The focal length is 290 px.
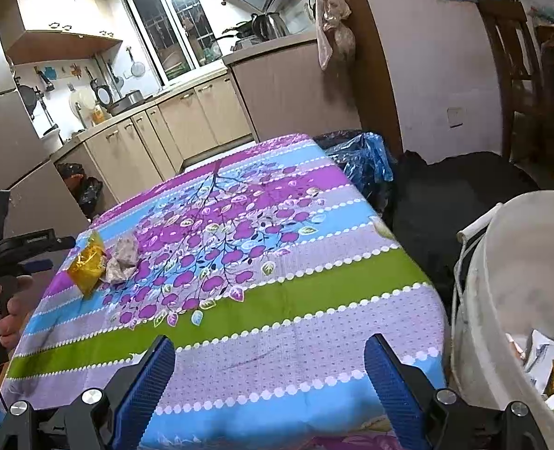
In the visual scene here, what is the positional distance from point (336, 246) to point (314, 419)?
0.16 m

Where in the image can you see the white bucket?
[503, 297]

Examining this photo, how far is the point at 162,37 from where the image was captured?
2.49 meters

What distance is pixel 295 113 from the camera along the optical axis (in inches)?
49.82

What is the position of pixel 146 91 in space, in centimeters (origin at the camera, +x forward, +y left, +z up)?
(266.7, 139.6, 150.6)

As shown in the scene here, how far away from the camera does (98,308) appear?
30.6 centimetres

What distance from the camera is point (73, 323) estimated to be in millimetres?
298

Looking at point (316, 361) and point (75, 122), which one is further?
point (75, 122)

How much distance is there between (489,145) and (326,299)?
1462 millimetres

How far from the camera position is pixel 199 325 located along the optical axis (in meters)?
0.23

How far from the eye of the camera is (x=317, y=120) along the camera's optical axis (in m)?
1.29

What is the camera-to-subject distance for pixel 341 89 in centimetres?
122.4

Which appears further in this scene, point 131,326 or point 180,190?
point 180,190

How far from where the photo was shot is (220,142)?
2769mm

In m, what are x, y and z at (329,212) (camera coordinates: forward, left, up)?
(0.314, -0.058, 0.014)

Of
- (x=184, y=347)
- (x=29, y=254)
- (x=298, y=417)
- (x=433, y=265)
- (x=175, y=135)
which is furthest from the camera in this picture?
(x=175, y=135)

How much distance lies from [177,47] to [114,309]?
10.654 feet

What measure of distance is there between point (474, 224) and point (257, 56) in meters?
1.18
